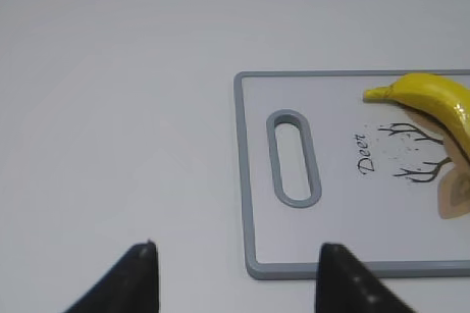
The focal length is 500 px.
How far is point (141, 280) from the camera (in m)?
0.106
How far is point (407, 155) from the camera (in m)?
0.451
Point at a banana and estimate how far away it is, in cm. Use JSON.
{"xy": [468, 117], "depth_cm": 44.1}
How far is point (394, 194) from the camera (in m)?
0.424
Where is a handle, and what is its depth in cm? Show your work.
Position in the image: (284, 116)
Edge pixels: (270, 163), (314, 154)
Apparent size = √((314 − 270)² + (163 − 154)²) = 45 px
Physical size ≈ 4.1 cm
Depth = focal length × physical size / apparent size = 500 × 4.1 / 45 = 45.6 cm
